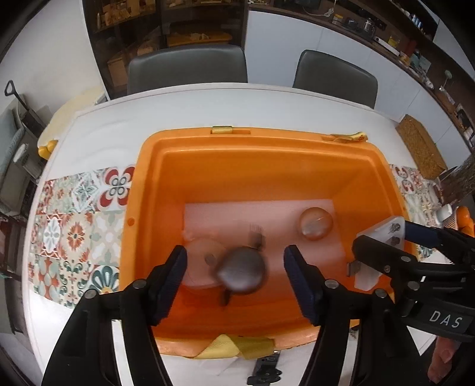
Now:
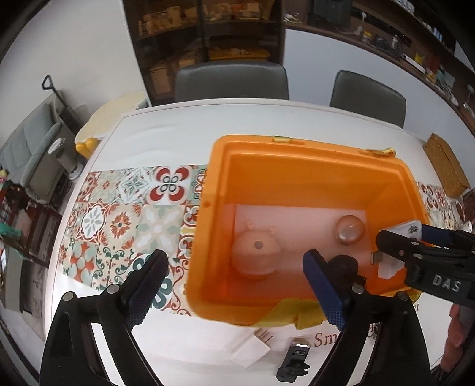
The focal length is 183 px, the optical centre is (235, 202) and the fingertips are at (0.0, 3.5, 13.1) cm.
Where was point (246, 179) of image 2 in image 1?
[188, 178]
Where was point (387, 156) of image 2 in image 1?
[357, 142]
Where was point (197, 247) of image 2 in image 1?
[122, 271]
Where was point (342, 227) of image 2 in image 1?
[306, 221]
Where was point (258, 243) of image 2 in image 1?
[206, 249]
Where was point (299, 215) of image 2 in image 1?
[256, 210]
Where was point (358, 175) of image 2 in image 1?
[321, 163]
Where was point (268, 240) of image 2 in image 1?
[218, 245]
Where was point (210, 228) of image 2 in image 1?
[132, 249]
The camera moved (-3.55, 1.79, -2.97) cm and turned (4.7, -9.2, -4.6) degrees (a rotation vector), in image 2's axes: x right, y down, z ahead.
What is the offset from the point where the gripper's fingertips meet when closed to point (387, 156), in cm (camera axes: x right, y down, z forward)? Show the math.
In image 1: (357, 142)
Lens distortion: too large to triangulate
Depth by eye ≈ 19.2 cm
Right of the camera ≈ 22.3 cm
Down from the camera ≈ -6.6 cm
Offset = (right, down, depth) − fingertips = (22.3, -6.6, 19.2) − (0.0, 3.5, 13.1) = (22.3, -10.1, 6.1) cm
Would the fingertips close on that exact spot? no
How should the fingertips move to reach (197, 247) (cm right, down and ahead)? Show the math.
In image 1: (122, 271)
Lens distortion: too large to triangulate
Depth by eye ≈ 14.5 cm
Right of the camera ≈ -3.1 cm
Down from the camera ≈ 3.7 cm
Offset = (right, down, depth) − fingertips = (-3.1, 3.7, 14.5) − (0.0, 3.5, 13.1) = (-3.1, 0.2, 1.4) cm
Would the fingertips close on that exact spot? maybe
